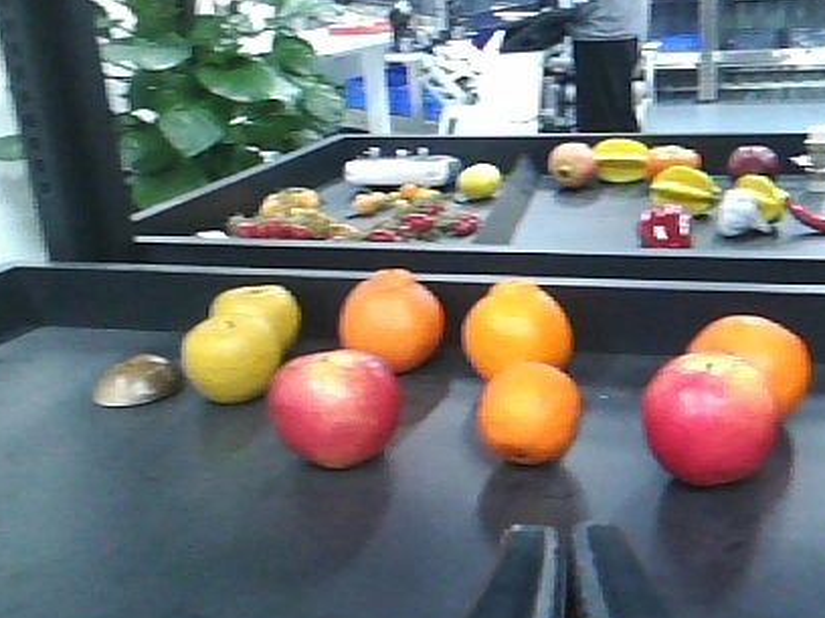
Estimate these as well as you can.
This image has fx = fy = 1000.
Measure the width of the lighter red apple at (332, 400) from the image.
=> 9.7 centimetres
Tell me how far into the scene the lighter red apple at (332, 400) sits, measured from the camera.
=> 73.6 centimetres
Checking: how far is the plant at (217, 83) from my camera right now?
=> 239.3 centimetres
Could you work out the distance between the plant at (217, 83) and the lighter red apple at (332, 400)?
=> 190.1 centimetres
